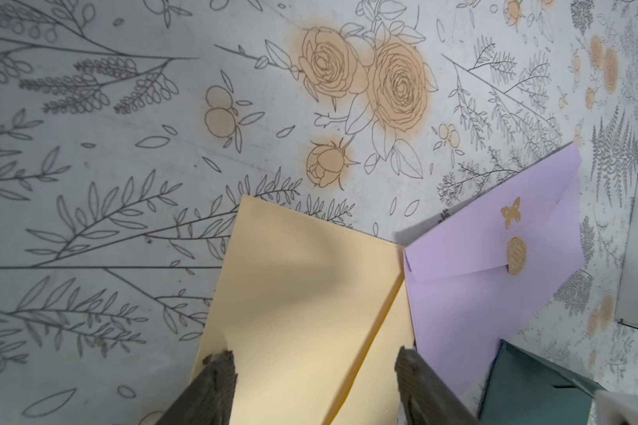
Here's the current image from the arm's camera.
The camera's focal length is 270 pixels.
[request] Which is nearer to bumping into the top border of the picture: the round gold seal or the long cream envelope at (310, 319)?
[reply] the round gold seal
[request] Should I tell a person facing the camera to turn to their left from the round gold seal to find the long cream envelope at (310, 319)?
[reply] no
[request] With zero at the image's left edge, would a horizontal ruler reading at the purple envelope at (473, 304) exceed one at the long cream envelope at (310, 319)?
[reply] yes
[request] If the round gold seal and the long cream envelope at (310, 319) were slid sideways until both sat on one line of sight from the camera, which would be hidden behind the other, the long cream envelope at (310, 319) or the round gold seal?
[reply] the round gold seal
[request] If I flick the round gold seal sideways toward whichever left-or-right border of the image is farthest, does it go right or left?
[reply] left
[request] Does the purple envelope at (473, 304) fall inside the right half of the frame?
[reply] yes
